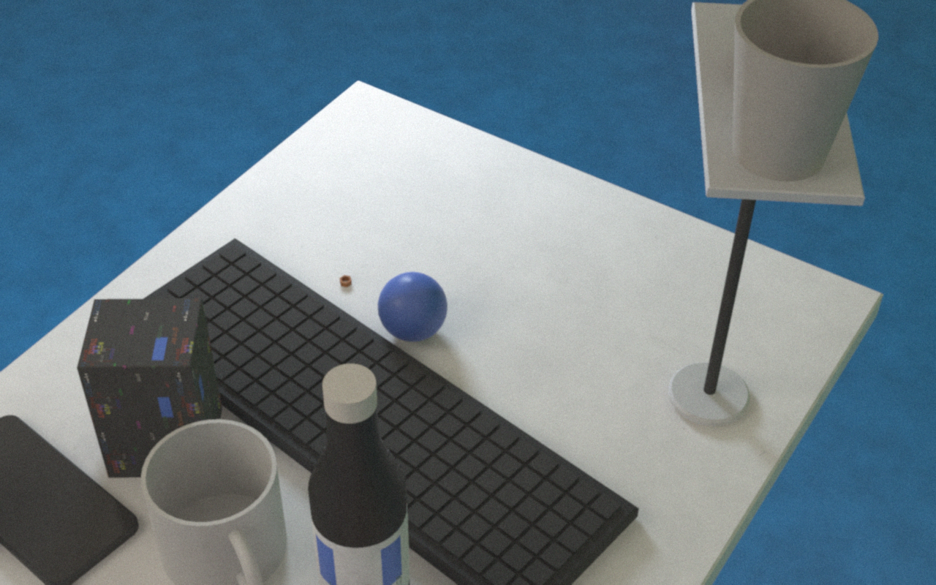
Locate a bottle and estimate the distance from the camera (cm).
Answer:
[357, 490], 78.4 cm

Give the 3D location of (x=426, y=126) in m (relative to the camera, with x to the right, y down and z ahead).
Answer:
(-0.040, -0.162, 1.300)

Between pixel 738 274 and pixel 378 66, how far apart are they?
1707 mm

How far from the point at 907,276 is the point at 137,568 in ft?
5.14

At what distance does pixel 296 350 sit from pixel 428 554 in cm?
22.1

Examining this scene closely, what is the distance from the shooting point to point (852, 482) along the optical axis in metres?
1.86

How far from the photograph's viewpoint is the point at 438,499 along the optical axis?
95.8 cm

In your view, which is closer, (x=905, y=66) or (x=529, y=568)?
(x=529, y=568)

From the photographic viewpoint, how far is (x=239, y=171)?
2.34m

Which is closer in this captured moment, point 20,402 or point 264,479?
point 264,479

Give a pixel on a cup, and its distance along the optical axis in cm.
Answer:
[794, 95], 73.0 cm

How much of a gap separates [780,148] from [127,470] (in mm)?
527

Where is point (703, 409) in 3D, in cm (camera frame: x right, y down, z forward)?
(18.2, 9.0, 103.3)

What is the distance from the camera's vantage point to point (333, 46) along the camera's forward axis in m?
2.62

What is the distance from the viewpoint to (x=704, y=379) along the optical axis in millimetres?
1056

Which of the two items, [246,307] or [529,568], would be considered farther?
[246,307]

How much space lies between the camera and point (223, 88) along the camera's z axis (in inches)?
98.94

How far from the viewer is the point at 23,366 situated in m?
1.07

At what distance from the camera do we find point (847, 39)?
764mm
